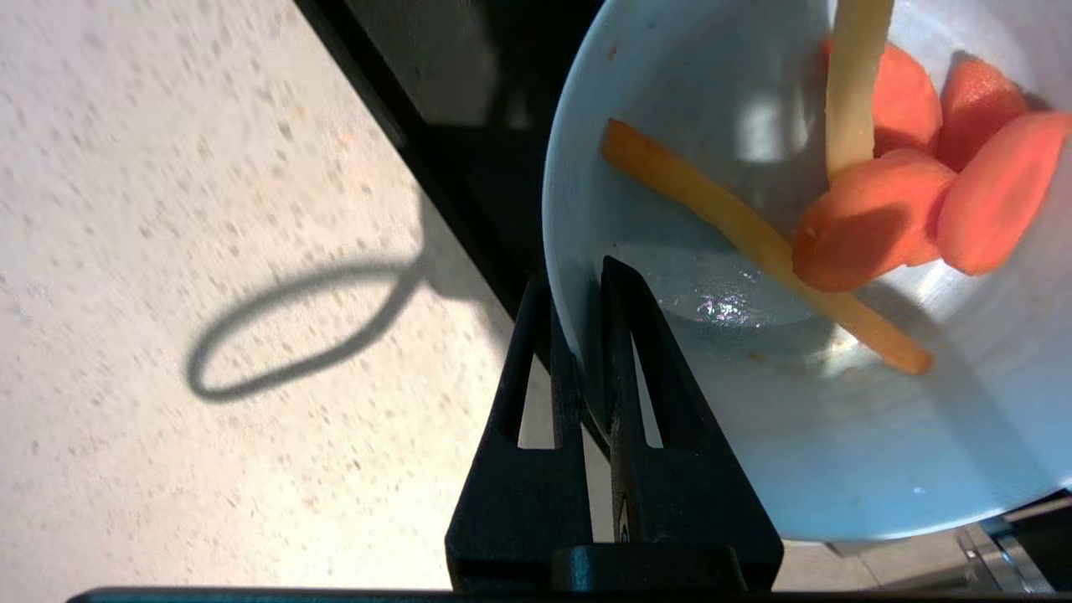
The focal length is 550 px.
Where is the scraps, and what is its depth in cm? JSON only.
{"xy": [872, 226], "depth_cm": 11.9}
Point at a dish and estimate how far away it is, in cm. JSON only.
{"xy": [837, 452], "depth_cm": 13.8}
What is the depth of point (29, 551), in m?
0.29
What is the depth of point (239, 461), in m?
0.22
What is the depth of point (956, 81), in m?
0.12
